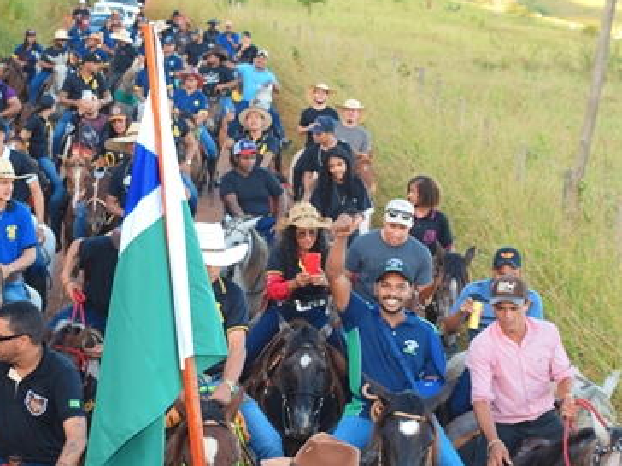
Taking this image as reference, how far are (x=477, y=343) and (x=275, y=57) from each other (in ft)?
86.8

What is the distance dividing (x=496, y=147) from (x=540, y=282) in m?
6.65

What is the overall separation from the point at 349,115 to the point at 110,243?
7.15m

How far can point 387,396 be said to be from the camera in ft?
21.0

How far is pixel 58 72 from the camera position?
70.8 feet

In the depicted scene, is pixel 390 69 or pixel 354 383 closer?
pixel 354 383

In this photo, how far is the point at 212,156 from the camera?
20.2 metres

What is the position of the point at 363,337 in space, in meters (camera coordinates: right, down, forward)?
(0.35, 0.70, 7.57)

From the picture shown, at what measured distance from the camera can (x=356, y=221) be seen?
8.16 m

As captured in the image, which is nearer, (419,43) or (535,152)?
(535,152)

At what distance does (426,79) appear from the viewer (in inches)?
1114

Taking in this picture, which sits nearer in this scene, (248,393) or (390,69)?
(248,393)

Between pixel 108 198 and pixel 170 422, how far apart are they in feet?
17.9

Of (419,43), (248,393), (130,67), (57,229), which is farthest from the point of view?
(419,43)

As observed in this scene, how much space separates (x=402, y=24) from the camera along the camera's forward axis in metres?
52.6

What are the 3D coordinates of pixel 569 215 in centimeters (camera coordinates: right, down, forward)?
(328, -21, 1469)

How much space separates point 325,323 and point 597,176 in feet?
36.0

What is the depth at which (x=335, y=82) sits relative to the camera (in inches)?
1059

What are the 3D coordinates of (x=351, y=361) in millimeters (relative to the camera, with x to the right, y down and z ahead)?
(271, 872, 7662)

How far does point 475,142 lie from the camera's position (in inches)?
738

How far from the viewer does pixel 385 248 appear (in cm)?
935

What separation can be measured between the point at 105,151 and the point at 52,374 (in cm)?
835

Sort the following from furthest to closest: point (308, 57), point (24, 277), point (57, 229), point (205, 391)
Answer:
point (308, 57), point (57, 229), point (24, 277), point (205, 391)
